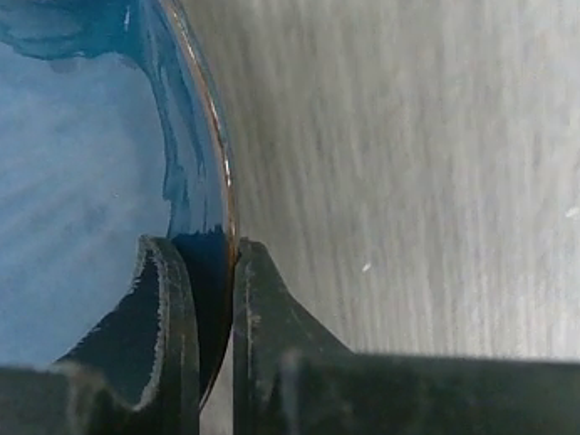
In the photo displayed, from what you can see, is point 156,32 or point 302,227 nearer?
point 156,32

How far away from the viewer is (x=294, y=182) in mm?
165

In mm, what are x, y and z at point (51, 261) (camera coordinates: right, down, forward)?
(-68, 13, 184)

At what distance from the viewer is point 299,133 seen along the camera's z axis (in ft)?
0.524

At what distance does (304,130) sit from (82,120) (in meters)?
0.058

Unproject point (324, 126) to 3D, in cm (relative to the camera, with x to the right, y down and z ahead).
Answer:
(0.8, -2.2, 15.7)

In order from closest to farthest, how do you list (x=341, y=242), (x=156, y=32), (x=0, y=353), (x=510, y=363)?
(x=510, y=363), (x=156, y=32), (x=341, y=242), (x=0, y=353)

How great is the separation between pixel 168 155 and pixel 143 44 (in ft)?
0.088

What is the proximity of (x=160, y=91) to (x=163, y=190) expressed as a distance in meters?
0.025

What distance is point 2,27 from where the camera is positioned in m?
0.165

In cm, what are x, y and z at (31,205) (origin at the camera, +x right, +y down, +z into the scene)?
(-7.3, -0.3, 18.1)

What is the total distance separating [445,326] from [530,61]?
68mm

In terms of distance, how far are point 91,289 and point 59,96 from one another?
2.13 inches

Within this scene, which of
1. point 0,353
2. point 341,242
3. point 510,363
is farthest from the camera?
point 0,353

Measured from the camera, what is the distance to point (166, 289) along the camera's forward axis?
0.109 m

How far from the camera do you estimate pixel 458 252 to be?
16.2cm

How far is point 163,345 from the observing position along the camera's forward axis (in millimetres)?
86

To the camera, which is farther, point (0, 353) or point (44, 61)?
point (0, 353)

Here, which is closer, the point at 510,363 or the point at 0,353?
the point at 510,363

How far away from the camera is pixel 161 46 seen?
0.146 metres

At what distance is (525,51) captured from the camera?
0.139m

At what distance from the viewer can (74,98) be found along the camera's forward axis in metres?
0.165
